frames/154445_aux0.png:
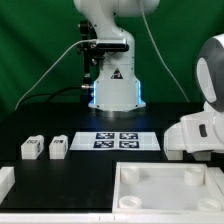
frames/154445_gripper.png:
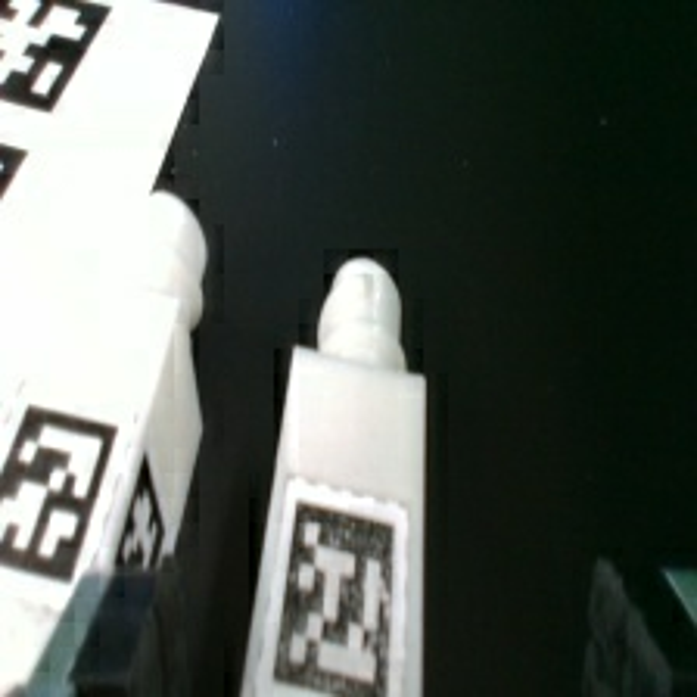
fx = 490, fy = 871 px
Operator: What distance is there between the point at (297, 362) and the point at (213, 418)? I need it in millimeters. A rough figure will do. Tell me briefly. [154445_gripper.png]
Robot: Roughly 40 millimeters in a straight line.
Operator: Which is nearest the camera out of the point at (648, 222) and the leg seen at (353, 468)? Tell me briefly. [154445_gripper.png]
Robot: The leg seen at (353, 468) is closer to the camera.
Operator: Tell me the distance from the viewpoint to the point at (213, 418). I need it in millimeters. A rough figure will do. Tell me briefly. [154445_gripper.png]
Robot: Approximately 137 millimeters.
